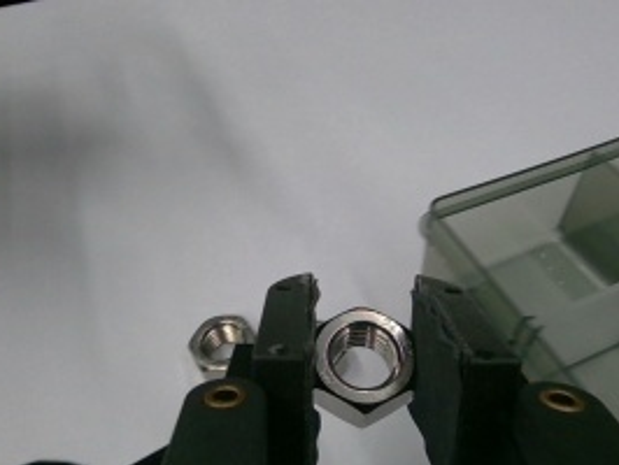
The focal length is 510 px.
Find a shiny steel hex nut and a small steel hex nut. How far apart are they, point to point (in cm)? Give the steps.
Shiny steel hex nut: pixel (226, 331), depth ≈ 16.7 cm
Small steel hex nut: pixel (364, 328), depth ≈ 10.3 cm
Difference in the image plane ≈ 3.9 cm
Depth difference = 16.7 − 10.3 = 6.4 cm
Distance = √(difference in the image plane² + depth difference²) = √(3.9² + 6.4²) = 7.5 cm
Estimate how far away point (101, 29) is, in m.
0.34
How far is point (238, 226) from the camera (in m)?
0.21
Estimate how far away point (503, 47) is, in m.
0.29
